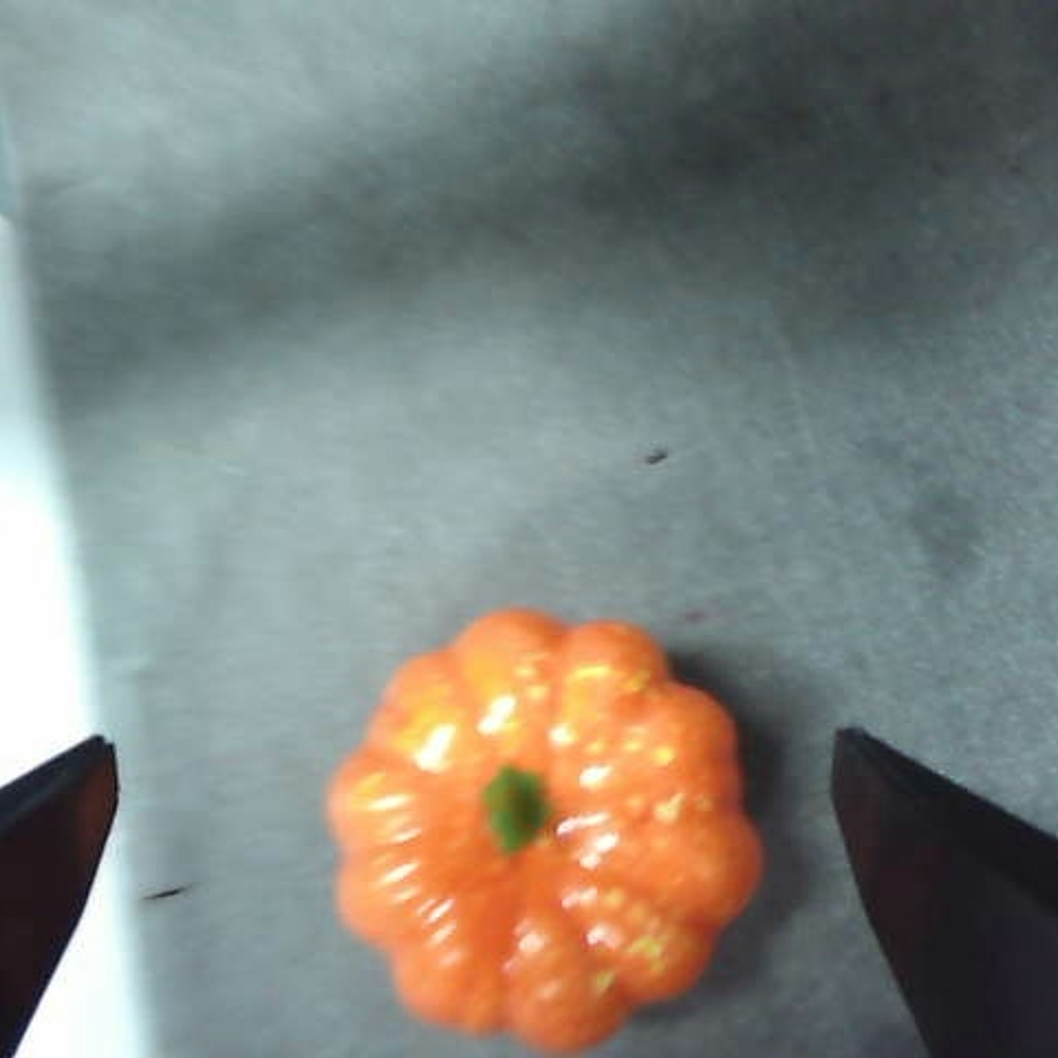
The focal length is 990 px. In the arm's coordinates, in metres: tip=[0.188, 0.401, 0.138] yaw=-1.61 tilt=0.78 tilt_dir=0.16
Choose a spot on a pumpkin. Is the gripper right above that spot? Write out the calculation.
Pumpkin: at (541, 829)
Going straight down, the gripper lands at: (542, 818)
Gap right in the picture ≈ -0.001 m
Gap up in the picture ≈ -0.002 m
Picture right, in the arm's axes = (cos(yaw), sin(yaw)) = (cos(-1.61), sin(-1.61)) = (-0.039, -0.999)
Picture up, in the arm's axes = (-sin(yaw), cos(yaw)) = (0.999, -0.039)
Move = gap right × picture right + gap up × picture up = -0.001 × (-0.039, -0.999) + (-0.002) × (0.999, -0.039) = (-0.002, 0.001) m
Target = tip + move = (0.188, 0.401) + (-0.002, 0.001) = (0.186, 0.402) m
Length of the move = √((-0.002)² + 0.001²) = 0.002 m
Lined up (within 0.02 m)? 0.002 < 0.02, so yes
